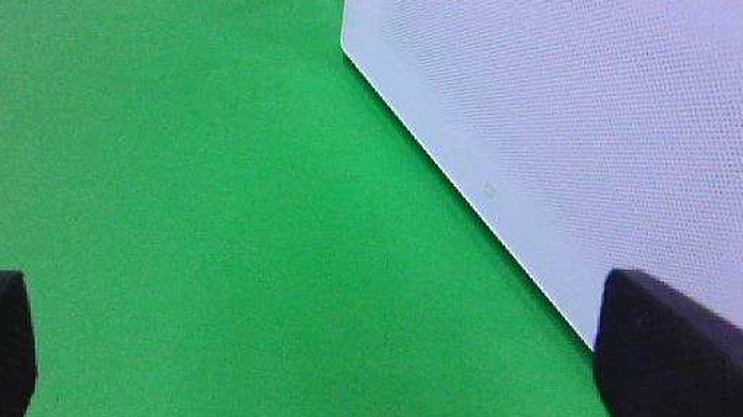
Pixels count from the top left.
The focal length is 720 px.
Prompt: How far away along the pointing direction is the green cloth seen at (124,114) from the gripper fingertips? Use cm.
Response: 34.2 centimeters

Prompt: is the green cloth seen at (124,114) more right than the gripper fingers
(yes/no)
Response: no

